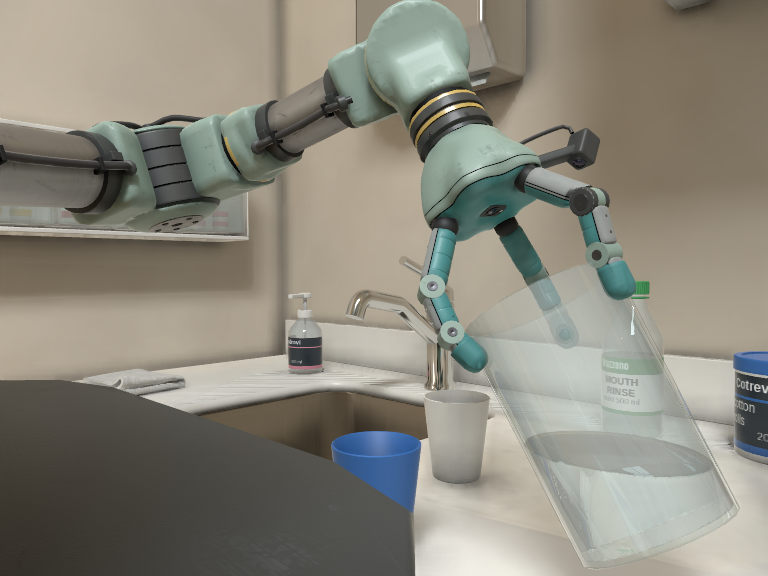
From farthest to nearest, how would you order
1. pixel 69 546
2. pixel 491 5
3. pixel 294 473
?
pixel 491 5, pixel 294 473, pixel 69 546

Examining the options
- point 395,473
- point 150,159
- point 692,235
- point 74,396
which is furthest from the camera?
point 692,235

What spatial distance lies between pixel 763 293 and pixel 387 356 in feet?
2.226

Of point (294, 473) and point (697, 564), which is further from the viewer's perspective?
point (697, 564)

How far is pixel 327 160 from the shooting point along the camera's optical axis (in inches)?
54.47

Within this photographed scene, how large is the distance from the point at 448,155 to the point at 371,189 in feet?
2.855

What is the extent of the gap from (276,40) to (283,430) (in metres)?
0.958

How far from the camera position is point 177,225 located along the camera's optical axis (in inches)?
23.97

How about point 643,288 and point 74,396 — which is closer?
point 74,396

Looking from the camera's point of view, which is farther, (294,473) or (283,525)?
(294,473)

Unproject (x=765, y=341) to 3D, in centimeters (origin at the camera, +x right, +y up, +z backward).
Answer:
(49.1, -6.9, -78.6)

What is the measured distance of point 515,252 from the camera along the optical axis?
1.553 ft

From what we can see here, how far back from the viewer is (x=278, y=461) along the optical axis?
0.579 feet

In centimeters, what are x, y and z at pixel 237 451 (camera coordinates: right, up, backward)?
(-4.5, -5.0, -18.6)

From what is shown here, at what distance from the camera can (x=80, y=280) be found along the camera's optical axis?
3.865ft

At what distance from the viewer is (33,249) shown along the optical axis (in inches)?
44.05

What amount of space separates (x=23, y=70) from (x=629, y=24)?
1.032 metres

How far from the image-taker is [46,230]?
3.376 ft

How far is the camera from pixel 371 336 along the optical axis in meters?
1.277

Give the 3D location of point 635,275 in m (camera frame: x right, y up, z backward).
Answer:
(0.371, 0.018, -0.901)

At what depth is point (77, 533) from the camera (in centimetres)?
12.8

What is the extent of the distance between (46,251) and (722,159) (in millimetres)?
1130

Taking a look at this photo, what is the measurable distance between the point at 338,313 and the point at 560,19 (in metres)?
0.735
